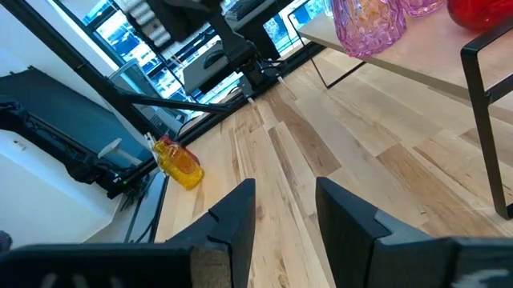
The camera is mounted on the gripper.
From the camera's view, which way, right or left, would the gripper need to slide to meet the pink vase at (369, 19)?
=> Right
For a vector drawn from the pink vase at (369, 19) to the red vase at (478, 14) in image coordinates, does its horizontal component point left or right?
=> Right
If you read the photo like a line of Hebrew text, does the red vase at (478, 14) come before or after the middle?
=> Before
